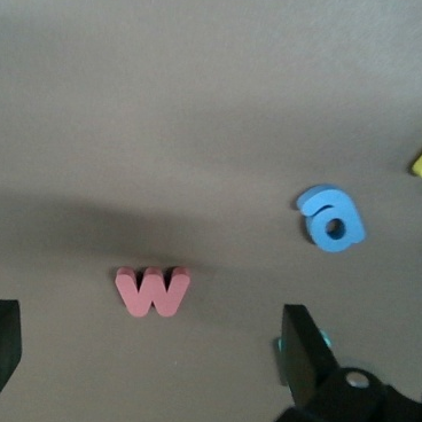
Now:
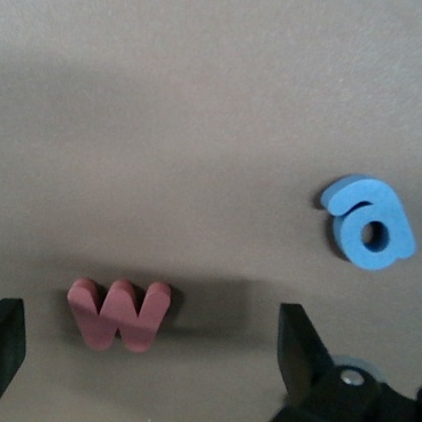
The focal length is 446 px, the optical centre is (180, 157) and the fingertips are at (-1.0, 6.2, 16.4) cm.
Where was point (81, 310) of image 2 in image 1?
[126, 290]
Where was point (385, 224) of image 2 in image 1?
[343, 220]
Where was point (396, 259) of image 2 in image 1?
[351, 244]
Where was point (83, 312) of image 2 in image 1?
[127, 291]
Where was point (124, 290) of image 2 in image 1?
[156, 274]
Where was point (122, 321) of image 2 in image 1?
[155, 296]
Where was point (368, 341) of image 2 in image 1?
[333, 299]
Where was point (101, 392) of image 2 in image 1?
[140, 345]
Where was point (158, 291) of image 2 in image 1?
[181, 274]
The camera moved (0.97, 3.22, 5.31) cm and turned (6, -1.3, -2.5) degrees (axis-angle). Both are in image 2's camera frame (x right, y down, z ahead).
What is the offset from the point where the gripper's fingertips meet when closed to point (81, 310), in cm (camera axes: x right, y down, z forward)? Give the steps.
In image 1: (126, 290)
Lens distortion: small
Corrected for the turn = (126, 290) rotated by (-6, 1.3, 2.5) degrees = (127, 340)
Parallax in x = 127 - 81 = 46 px
Pixels from centre = 127 - 180 = -53 px
Depth = (focal length * move right - pixels from centre * move ahead) / parallax = (446 * 0.97 - (-53) * 5.31) / 46 = (432.62 - (-281.43)) / 46 = 714.05 / 46 = 15.5 cm
Right of the camera = (x - centre x) * depth / focal length = (81 - 180) * 15.5 / 446 = -3.4 cm
Down from the camera = (y - centre y) * depth / focal length = (310 - 157) * 15.5 / 446 = 5.3 cm
From the fingertips = (right, down, depth) - fingertips = (-3.4, 5.3, 15.5) - (-1.0, 6.2, 16.4) = (-2.4, -0.9, -0.9) cm
Would the fingertips close on that exact spot? maybe
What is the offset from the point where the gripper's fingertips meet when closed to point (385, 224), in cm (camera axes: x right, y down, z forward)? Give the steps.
In image 1: (343, 220)
Lens distortion: small
Corrected for the turn = (343, 220) rotated by (-6, 1.3, 2.5) degrees = (354, 277)
Parallax in y = 277 - 224 = 53 px
Pixels from centre = 277 - 157 = 120 px
Depth = (focal length * move down - pixels from centre * move ahead) / parallax = (446 * 3.22 - 120 * 5.31) / 53 = (1436.12 - 637.2) / 53 = 798.92 / 53 = 15.1 cm
Right of the camera = (x - centre x) * depth / focal length = (385 - 180) * 15.1 / 446 = 6.9 cm
Down from the camera = (y - centre y) * depth / focal length = (224 - 157) * 15.1 / 446 = 2.3 cm
From the fingertips = (right, down, depth) - fingertips = (6.9, 2.3, 15.1) - (-1.0, 6.2, 16.4) = (7.9, -3.9, -1.3) cm
Would the fingertips close on that exact spot? no
